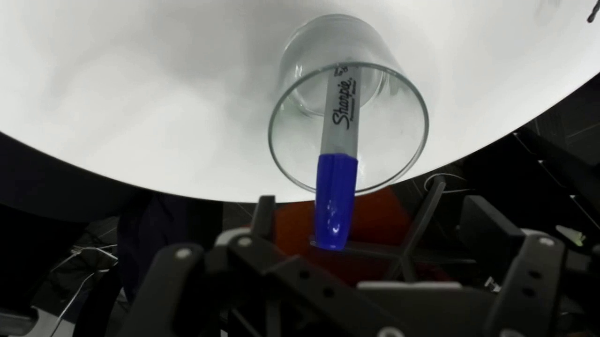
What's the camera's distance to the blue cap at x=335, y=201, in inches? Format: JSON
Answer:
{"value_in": 7.3}
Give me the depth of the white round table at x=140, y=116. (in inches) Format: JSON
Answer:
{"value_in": 10.5}
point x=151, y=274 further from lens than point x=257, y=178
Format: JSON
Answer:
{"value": false}
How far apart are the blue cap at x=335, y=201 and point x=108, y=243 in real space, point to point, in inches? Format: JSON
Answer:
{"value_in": 56.0}
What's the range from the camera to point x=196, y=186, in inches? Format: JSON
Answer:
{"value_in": 12.3}
